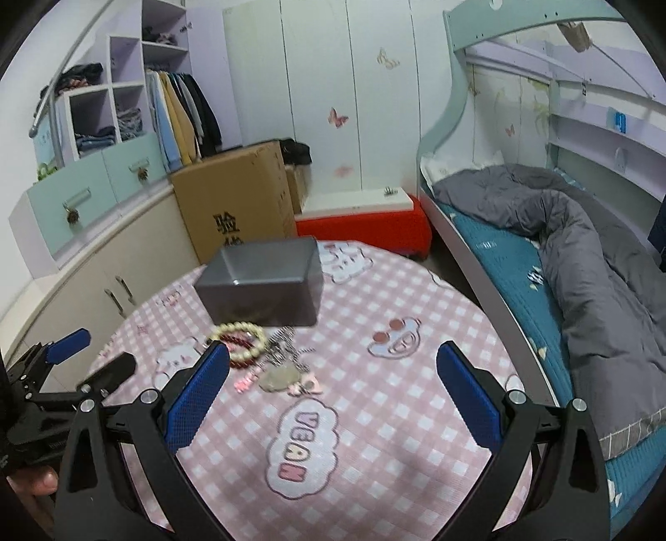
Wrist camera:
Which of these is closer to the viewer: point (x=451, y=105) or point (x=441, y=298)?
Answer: Point (x=441, y=298)
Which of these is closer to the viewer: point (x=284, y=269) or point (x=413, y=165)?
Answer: Point (x=284, y=269)
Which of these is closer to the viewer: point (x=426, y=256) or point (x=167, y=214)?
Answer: Point (x=167, y=214)
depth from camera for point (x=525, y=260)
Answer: 0.769 metres
